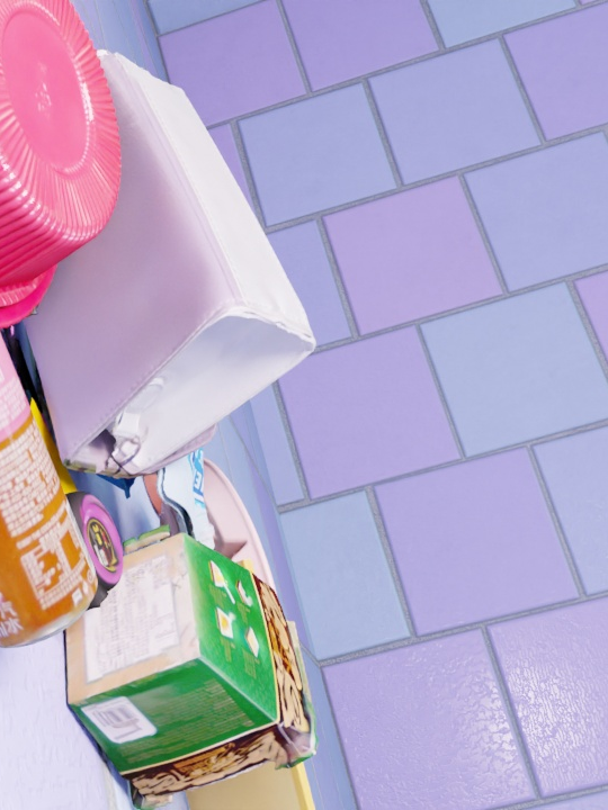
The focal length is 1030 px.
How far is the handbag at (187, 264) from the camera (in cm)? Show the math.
Edge pixels: (120, 53), (120, 478)
Physical size ≈ 24.2 cm
Size in pixels = 478 - 53 = 425 px
Distance from the camera = focal length × physical size / size in pixels = 1030 × 24.2 / 425 = 58.6 cm
